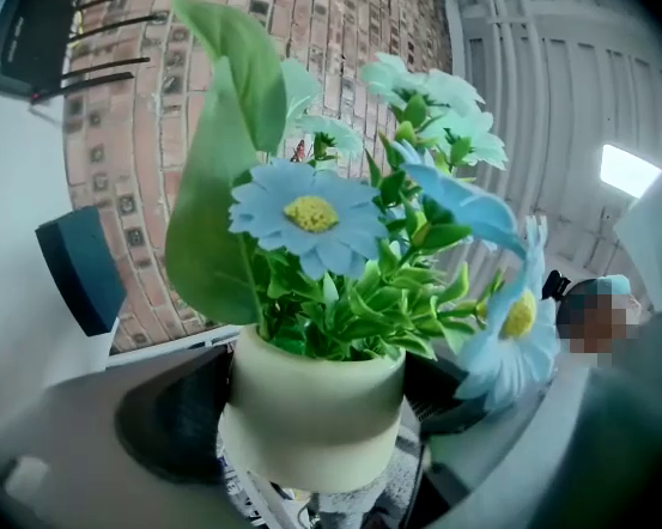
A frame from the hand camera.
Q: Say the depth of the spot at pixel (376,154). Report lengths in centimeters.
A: Looks like 62.4 centimeters.
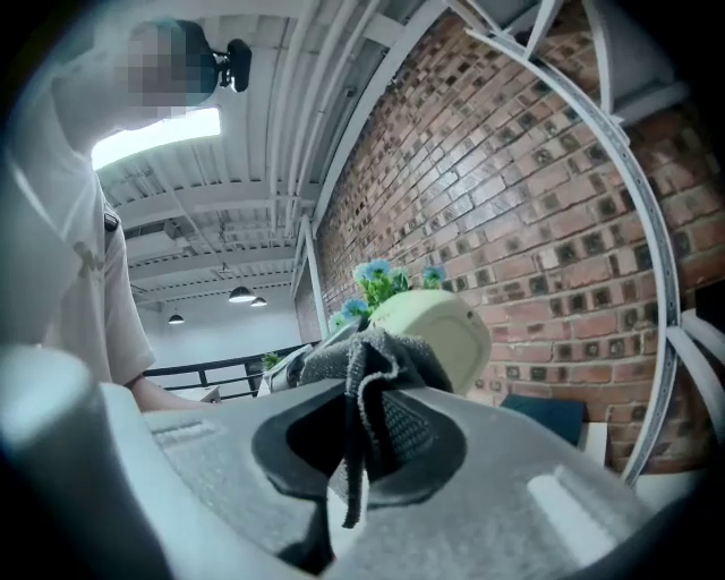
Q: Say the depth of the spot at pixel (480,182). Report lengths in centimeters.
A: Looks like 41.4 centimeters.
